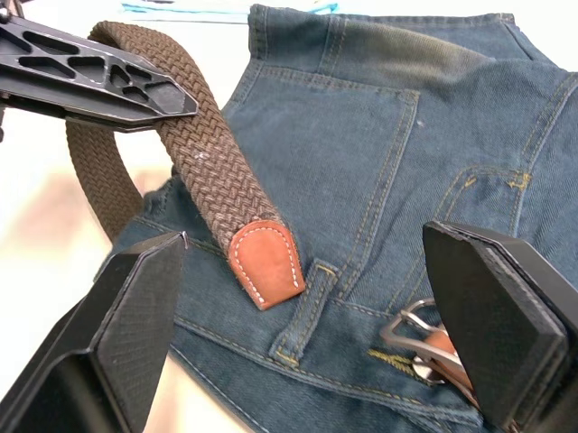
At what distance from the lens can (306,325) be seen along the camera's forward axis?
165 millimetres

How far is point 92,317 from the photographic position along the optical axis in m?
0.06

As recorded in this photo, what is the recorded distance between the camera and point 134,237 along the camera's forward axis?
0.681 ft

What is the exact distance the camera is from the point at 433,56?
297 millimetres

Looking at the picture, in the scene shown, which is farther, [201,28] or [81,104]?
[201,28]

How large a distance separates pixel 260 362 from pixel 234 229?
62mm

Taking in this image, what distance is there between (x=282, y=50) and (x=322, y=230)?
209 mm

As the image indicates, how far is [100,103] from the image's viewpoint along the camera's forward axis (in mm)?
138

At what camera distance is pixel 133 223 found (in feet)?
0.70

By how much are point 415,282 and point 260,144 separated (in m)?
0.15

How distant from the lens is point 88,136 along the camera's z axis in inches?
8.34

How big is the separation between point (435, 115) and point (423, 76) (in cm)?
4.6

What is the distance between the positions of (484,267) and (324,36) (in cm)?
31.2

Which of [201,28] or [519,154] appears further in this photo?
[201,28]

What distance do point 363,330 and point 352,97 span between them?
0.19 meters

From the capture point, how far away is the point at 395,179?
0.22m

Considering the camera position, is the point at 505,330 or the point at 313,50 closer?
the point at 505,330

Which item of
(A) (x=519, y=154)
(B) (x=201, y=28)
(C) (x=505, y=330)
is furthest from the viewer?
(B) (x=201, y=28)

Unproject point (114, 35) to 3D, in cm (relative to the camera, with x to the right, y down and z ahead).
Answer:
(-8.1, -7.9, 15.9)

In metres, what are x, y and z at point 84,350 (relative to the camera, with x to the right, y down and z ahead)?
(-0.033, 0.023, 0.055)

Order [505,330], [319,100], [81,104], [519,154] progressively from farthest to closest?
[319,100] → [519,154] → [81,104] → [505,330]

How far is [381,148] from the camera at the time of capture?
245mm

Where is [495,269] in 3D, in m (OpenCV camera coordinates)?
(0.040, 0.012, 0.068)
